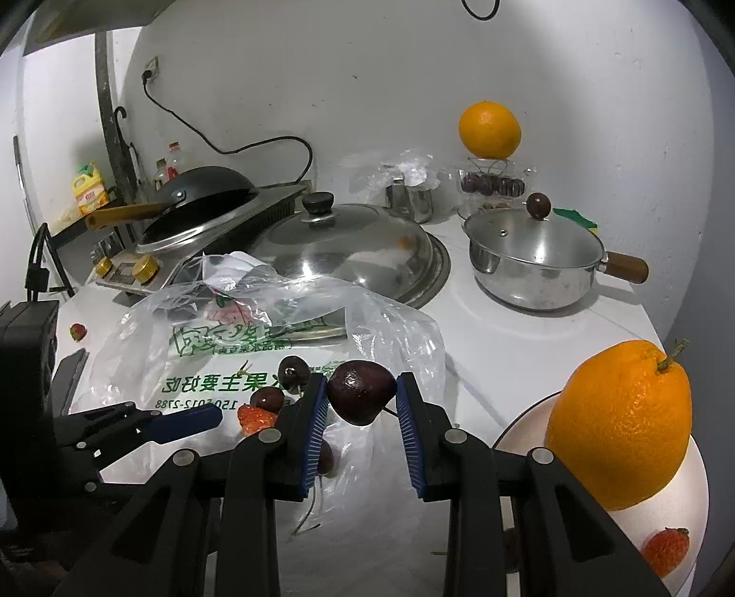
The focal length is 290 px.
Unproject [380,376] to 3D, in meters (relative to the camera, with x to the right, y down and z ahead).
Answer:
(0.005, 0.032, 0.117)

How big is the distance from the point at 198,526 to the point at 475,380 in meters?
0.214

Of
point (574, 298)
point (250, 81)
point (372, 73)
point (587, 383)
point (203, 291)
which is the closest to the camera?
point (587, 383)

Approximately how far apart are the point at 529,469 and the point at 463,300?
258mm

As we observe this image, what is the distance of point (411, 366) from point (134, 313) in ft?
0.784

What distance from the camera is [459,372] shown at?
0.226m

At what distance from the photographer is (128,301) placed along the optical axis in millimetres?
428

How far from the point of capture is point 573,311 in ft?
0.865

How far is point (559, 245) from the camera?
269mm

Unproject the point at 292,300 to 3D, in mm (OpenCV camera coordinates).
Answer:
(-62, 2, 239)

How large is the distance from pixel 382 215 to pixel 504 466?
1.153ft

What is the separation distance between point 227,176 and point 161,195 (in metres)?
0.152

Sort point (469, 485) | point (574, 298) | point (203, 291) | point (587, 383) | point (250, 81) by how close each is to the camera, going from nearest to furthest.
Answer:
point (469, 485), point (587, 383), point (574, 298), point (203, 291), point (250, 81)

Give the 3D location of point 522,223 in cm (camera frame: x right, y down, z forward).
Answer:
(17.3, -8.4, 28.6)

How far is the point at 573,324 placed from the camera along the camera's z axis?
9.77 inches

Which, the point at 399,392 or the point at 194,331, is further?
the point at 194,331

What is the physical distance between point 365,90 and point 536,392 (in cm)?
58.8

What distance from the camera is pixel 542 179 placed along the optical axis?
1.496ft

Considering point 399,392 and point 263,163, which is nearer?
point 399,392

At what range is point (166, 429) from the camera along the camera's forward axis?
0.139m

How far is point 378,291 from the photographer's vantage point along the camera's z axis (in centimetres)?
31.5

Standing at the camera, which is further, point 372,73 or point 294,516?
point 372,73

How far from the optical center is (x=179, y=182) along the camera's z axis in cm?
47.7
